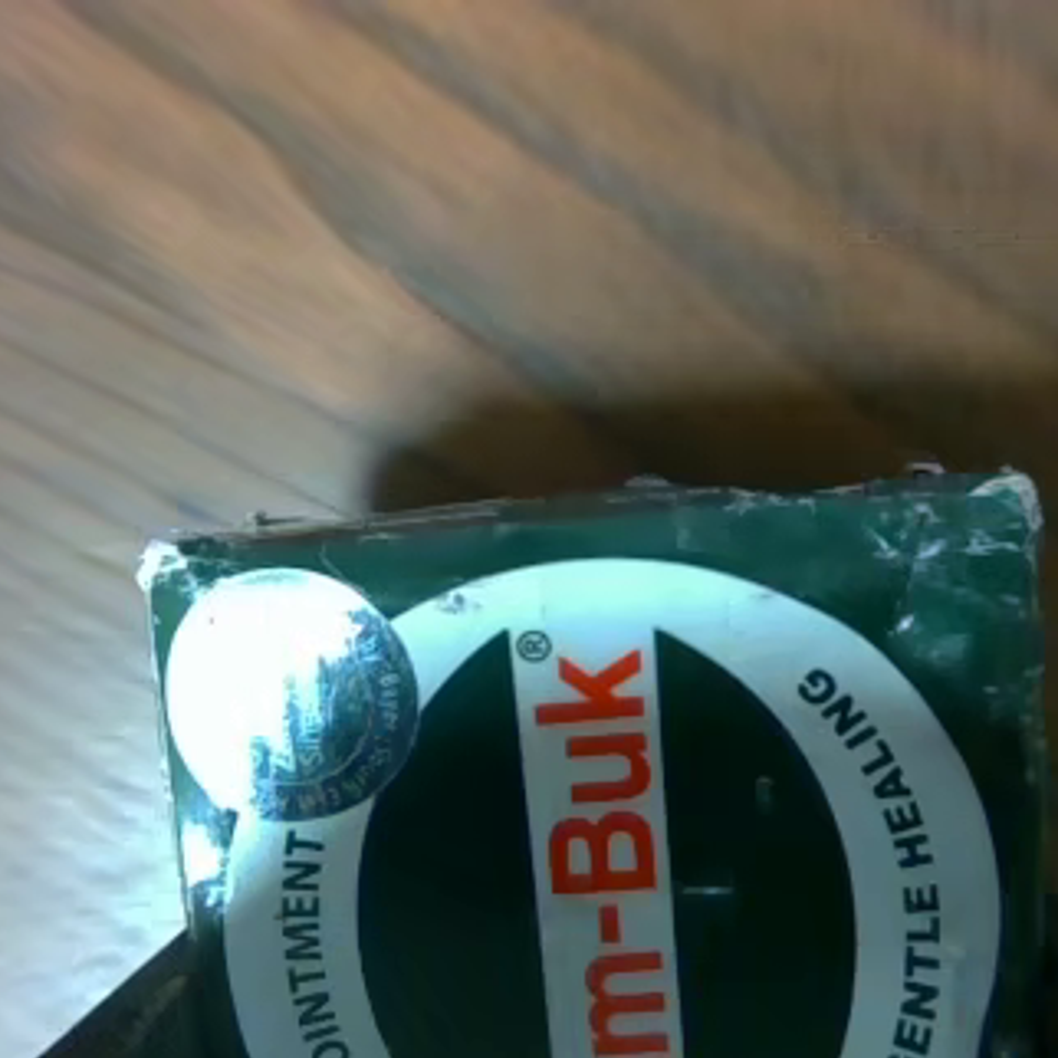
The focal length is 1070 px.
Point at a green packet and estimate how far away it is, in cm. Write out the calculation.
Position in the image: (609, 740)
Opposite edges: (179, 839), (1043, 827)
Span in the image = √((1043 − 179)² + (839 − 827)²) = 864 px
Actual span ≈ 5.8 cm
Distance from the camera = focal length × actual span ÷ span in the image = 1070 × 5.8 ÷ 864 = 7.2 cm
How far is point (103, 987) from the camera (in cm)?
11.2
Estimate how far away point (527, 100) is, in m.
0.095
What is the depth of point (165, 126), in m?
0.100
